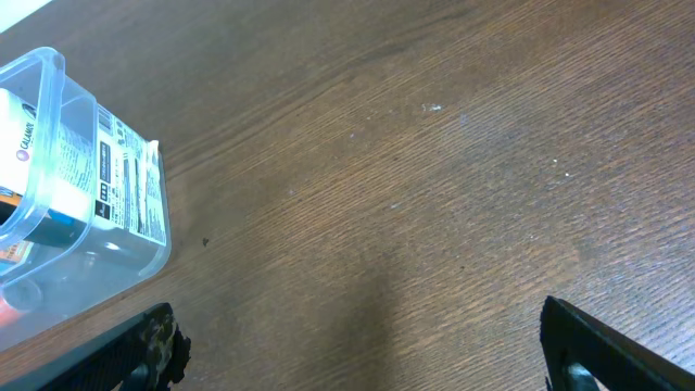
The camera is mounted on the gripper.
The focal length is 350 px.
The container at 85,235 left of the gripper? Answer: yes
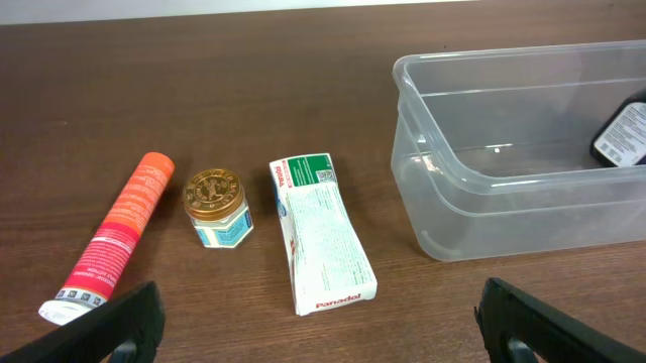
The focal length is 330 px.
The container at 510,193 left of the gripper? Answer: no
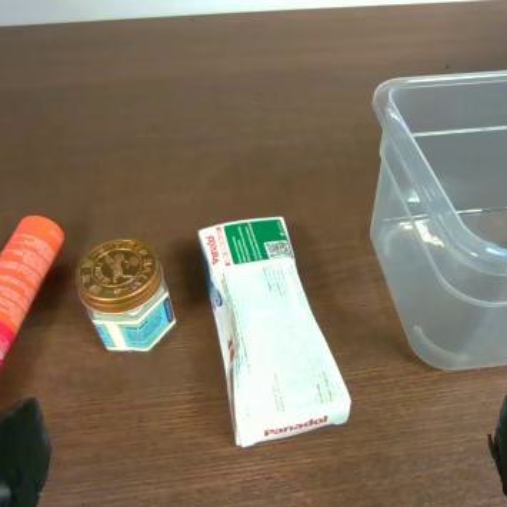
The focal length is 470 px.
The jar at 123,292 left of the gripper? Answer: yes
